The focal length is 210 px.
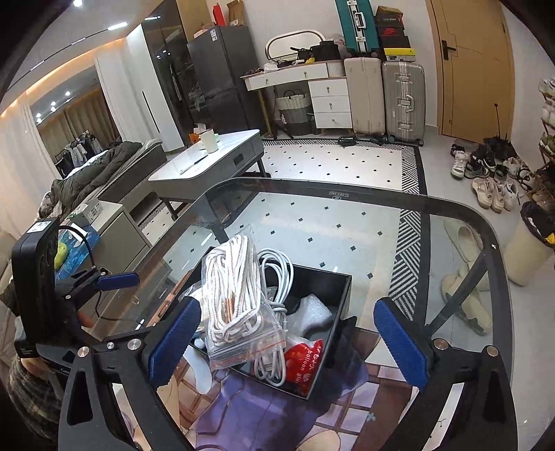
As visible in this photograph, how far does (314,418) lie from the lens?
156mm

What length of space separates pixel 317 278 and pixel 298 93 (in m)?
2.190

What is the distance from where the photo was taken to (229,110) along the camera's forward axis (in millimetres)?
1933

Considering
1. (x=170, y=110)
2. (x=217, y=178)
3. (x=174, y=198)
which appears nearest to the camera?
(x=217, y=178)

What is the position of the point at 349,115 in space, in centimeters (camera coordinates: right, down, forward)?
(53.6, -108.0, 155.2)

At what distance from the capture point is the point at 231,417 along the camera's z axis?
166mm

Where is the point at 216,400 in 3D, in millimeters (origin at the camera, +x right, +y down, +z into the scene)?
(-81, 183, 181)

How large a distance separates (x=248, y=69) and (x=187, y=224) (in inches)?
84.81

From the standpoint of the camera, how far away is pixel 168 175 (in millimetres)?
1021

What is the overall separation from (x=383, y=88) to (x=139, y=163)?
209.5 centimetres

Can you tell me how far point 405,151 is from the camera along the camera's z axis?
1.387m

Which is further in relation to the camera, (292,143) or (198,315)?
(292,143)

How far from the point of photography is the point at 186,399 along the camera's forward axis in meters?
0.182

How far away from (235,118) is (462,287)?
7.744 feet

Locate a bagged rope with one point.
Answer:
(239, 305)

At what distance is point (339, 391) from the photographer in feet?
0.565

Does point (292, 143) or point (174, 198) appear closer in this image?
point (174, 198)

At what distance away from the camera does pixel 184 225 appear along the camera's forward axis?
477 mm
